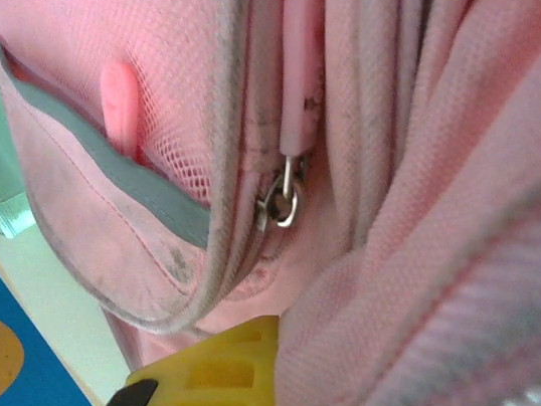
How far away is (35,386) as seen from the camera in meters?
0.728

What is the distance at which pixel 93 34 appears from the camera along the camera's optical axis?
131 millimetres

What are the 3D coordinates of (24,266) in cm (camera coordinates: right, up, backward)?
(-46.6, -12.1, -75.3)

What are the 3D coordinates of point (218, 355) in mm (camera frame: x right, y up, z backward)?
(-10, -28, -73)

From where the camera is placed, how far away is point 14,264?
74.5 cm

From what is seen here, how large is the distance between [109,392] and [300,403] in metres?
0.869

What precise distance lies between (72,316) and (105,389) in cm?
15.8

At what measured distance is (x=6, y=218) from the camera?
554mm

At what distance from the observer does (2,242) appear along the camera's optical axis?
74.2 cm

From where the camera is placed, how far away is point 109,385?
79.0 centimetres

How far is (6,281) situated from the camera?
0.735m

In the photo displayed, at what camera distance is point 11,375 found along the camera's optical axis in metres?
0.713

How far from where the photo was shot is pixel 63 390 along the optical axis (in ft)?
2.460

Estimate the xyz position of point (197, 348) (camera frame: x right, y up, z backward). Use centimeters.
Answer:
(-1.4, -2.8, -7.6)
